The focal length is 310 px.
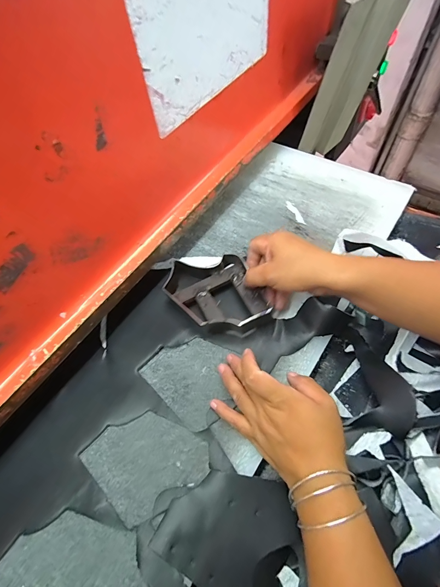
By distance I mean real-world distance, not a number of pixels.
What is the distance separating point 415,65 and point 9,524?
6.455 ft

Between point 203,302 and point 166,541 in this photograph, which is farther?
point 203,302

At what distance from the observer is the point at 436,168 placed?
1673 millimetres

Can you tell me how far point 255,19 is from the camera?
1.315ft

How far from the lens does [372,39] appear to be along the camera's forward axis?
1.770ft

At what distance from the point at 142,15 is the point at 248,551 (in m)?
0.499

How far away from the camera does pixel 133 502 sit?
1.027ft

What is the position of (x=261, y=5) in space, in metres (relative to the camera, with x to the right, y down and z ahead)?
(0.055, -0.376, 0.399)

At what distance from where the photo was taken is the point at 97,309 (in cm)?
36.3

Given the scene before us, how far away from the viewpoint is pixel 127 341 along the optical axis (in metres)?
0.406

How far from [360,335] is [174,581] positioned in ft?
1.077

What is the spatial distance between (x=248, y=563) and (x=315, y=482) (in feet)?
0.344

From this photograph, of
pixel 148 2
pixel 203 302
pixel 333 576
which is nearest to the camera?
pixel 333 576

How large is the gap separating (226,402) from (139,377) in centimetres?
11.3

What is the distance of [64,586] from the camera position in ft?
0.927

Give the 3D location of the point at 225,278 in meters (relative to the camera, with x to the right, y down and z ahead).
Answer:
(0.007, -0.020, 0.425)

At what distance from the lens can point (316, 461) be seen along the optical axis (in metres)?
0.275

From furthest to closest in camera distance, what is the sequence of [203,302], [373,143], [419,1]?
[373,143] → [419,1] → [203,302]

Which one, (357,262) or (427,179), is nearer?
(357,262)

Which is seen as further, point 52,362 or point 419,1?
point 419,1

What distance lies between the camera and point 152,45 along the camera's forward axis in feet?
0.962

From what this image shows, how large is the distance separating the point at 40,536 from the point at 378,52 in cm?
89.1

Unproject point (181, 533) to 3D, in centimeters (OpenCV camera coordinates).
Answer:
(-3.7, 23.0, 29.3)
